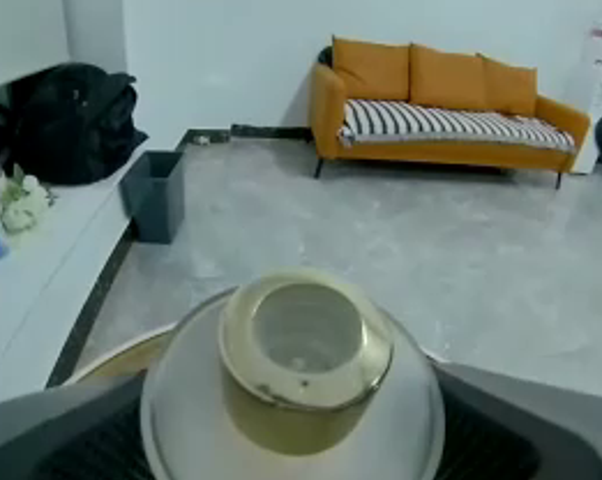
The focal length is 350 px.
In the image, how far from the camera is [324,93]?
1738 mm

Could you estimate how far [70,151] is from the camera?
2.652 ft

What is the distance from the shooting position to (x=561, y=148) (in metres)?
1.82

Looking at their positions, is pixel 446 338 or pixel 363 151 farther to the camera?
pixel 363 151

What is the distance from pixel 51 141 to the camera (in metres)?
0.80

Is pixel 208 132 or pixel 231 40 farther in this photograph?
pixel 208 132

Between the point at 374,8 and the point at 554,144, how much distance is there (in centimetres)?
138.8

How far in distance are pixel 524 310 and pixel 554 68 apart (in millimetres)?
2175

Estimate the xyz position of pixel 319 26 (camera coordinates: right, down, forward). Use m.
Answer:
(0.120, -1.310, 1.911)

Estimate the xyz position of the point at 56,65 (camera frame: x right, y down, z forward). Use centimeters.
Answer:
(-79.7, -55.5, 90.6)

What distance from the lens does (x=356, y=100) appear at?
1.93 metres

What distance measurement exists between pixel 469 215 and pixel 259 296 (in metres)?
1.86

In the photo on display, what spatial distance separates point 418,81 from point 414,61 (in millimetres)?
140

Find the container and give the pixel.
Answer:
(301,395)

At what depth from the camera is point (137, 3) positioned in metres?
1.02

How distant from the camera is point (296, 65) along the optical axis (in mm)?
2045

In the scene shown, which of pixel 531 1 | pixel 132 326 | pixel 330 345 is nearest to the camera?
pixel 330 345

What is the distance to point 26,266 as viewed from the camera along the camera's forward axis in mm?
623
